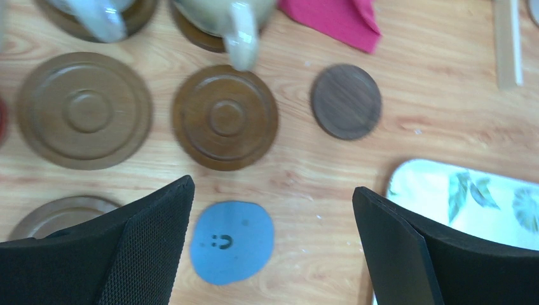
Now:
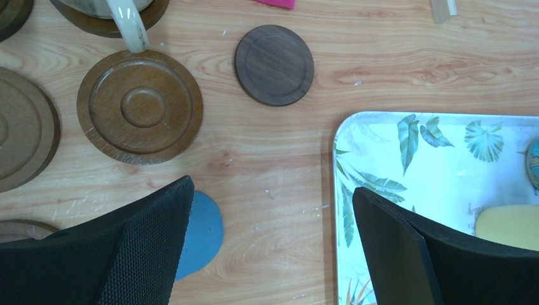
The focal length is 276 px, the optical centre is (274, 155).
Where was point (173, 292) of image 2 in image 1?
[215, 295]
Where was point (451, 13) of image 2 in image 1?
[517, 81]
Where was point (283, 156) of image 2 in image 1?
[338, 187]
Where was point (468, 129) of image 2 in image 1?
[516, 196]
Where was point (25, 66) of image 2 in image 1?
[136, 63]
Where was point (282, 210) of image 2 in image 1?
[329, 237]
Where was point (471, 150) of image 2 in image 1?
[517, 217]
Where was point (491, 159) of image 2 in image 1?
[536, 230]
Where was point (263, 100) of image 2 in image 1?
[331, 131]
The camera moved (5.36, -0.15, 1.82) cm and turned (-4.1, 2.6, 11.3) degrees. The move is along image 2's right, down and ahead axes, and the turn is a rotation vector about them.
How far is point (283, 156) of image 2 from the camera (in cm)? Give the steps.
In image 1: (338, 187)
Lens distortion: small
With the camera's turn undone = (338, 187) rotated by (4.1, -2.6, -11.3) degrees = (328, 155)
Disparity in x = 328 - 283 = 45 px
Pixels from centre = 328 - 274 = 54 px
Depth = (focal length × move right - pixels from centre × move ahead) / disparity = (276 × 5.36 - 54 × 1.82) / 45 = (1479.36 - 98.28) / 45 = 1381.08 / 45 = 30.7 cm
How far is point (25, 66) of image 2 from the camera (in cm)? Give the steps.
In image 1: (136, 63)
Lens distortion: small
With the camera's turn undone = (136, 63) rotated by (4.1, -2.6, -11.3) degrees = (98, 70)
Disparity in x = 98 - 25 = 73 px
Pixels from centre = 98 - 274 = -176 px
Depth = (focal length × move right - pixels from centre × move ahead) / disparity = (276 × 5.36 - (-176) × 1.82) / 73 = (1479.36 - (-320.32)) / 73 = 1799.68 / 73 = 24.7 cm
